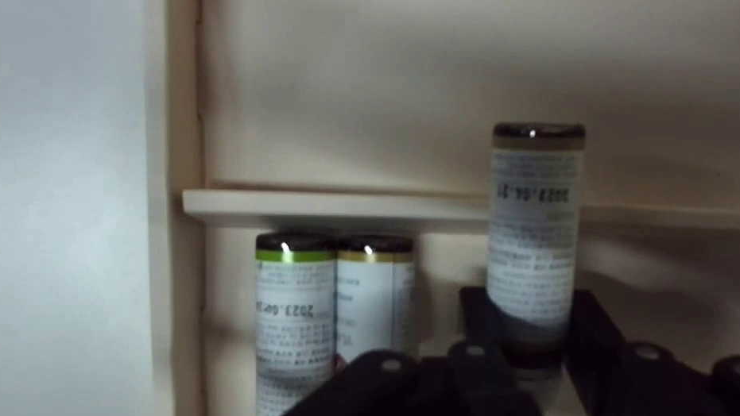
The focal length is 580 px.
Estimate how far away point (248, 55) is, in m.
0.18
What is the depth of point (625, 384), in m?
0.12
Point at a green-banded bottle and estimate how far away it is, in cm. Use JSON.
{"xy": [296, 333], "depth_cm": 16.4}
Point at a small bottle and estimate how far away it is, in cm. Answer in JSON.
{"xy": [535, 236], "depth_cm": 15.0}
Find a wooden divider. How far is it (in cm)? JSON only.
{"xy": [326, 206], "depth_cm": 16.1}
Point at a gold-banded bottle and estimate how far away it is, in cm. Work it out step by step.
Position in the image: (375, 308)
Edges: (336, 299), (412, 299)
Apparent span = 412 - 336 = 76 px
True span ≈ 2.2 cm
Depth = focal length · true span / apparent span = 580 · 2.2 / 76 = 16.8 cm
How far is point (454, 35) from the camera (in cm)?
18.3
